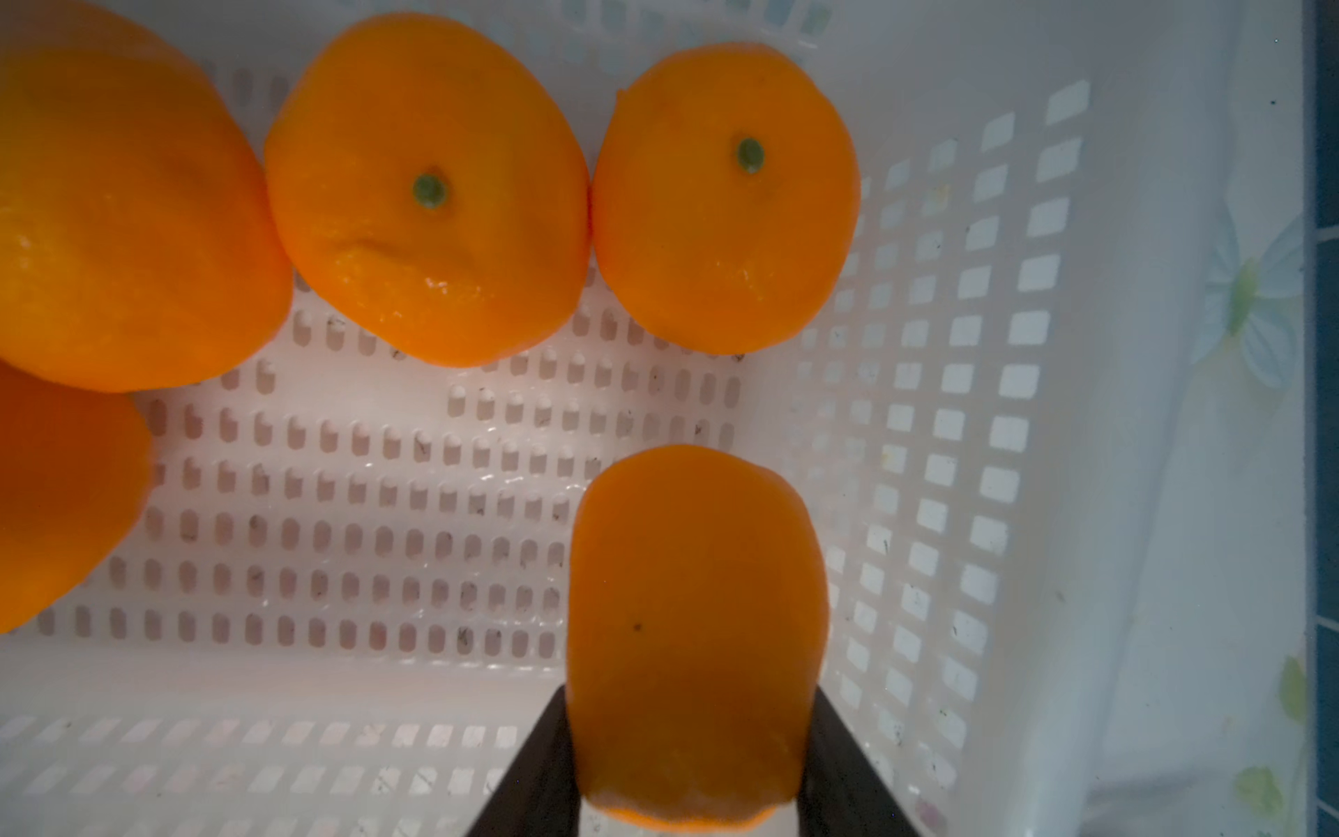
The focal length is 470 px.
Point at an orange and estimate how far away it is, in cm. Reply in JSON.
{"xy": [425, 164], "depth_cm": 10.0}
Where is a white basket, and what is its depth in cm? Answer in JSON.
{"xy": [300, 669], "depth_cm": 16.7}
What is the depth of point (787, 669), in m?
0.079
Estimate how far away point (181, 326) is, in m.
0.102
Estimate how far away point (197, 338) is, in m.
0.105
